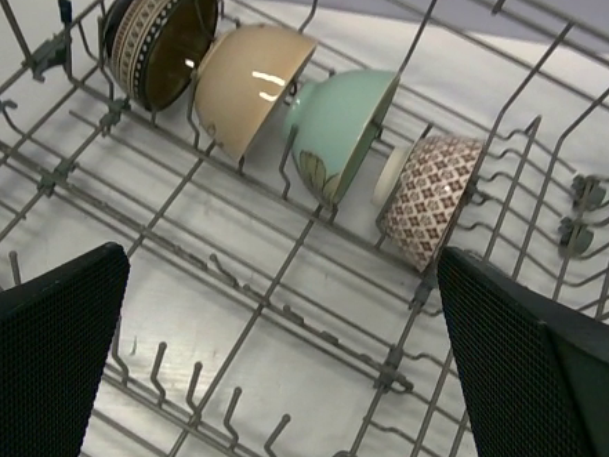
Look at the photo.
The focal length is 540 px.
How far off is the dark patterned bowl at (159,40) from whoever took this picture? [m] 0.386
What depth would a depth sensor at the camera report for the surface at (341,93)? [m] 0.376
how far away is the surface at (40,130) from the camera in this shot
[m] 0.463
Checking: how far is the rack floor at (285,396) from my camera right now? [m] 0.410
Any idea how far the dark patterned bowl at (159,40) is from the rack floor at (285,396)? [m] 0.279
